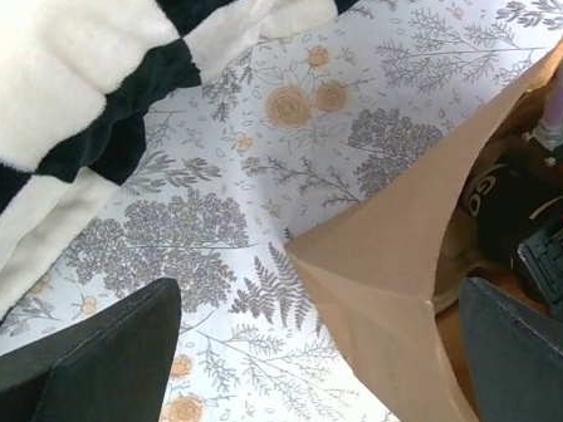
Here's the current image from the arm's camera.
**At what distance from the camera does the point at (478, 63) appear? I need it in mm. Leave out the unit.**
508

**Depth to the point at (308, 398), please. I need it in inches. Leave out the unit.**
19.1

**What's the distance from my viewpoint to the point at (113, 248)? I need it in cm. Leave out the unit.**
48.1

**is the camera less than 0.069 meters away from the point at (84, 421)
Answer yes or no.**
No

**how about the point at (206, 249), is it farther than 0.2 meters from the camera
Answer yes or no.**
Yes

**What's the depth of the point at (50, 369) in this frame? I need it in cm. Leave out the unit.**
8.4

